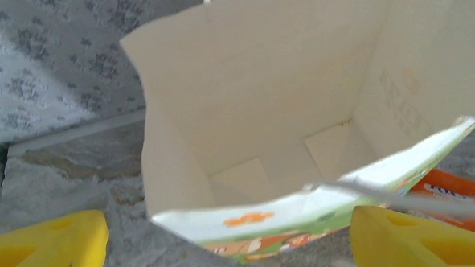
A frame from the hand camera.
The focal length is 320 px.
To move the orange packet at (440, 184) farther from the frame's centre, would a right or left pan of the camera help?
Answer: Left
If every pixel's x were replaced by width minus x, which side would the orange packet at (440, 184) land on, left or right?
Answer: Left
